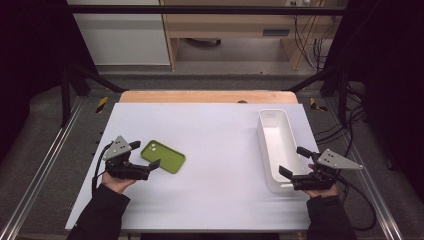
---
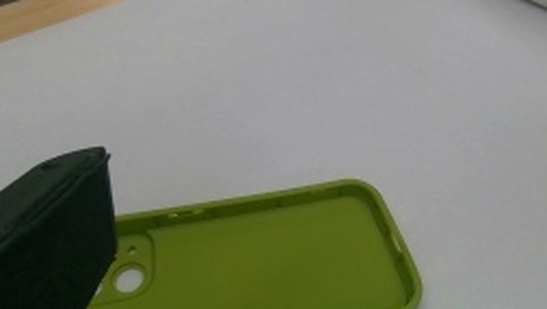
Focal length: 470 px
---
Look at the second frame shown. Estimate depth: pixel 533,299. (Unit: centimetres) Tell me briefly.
Looks like 20.9 cm.
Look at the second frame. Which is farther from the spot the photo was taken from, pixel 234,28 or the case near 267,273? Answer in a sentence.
Pixel 234,28 is the more distant one.
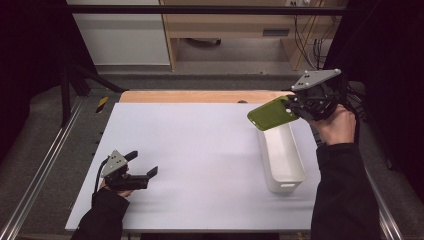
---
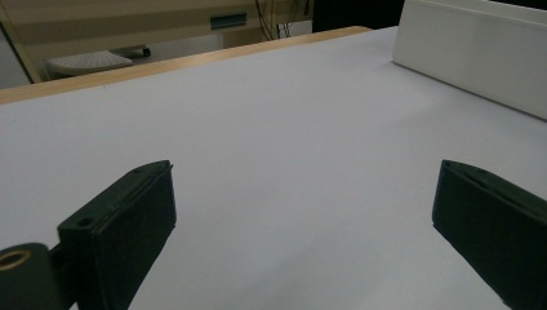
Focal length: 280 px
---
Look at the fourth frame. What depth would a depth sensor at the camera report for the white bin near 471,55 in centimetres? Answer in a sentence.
It's about 35.2 cm away.
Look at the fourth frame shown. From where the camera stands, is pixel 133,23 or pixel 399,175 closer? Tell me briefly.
Looks like pixel 399,175.
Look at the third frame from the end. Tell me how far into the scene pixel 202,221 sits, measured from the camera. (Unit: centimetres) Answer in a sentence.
Pixel 202,221 sits about 23.7 cm away.
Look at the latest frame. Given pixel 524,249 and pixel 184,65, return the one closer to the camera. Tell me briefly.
pixel 524,249
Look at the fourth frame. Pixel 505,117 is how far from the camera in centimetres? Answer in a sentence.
Pixel 505,117 sits about 32.9 cm away.
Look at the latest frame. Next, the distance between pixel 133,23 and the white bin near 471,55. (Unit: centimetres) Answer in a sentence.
I'd say 132.1 cm.
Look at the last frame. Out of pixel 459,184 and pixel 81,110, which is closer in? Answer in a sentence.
It's pixel 459,184.
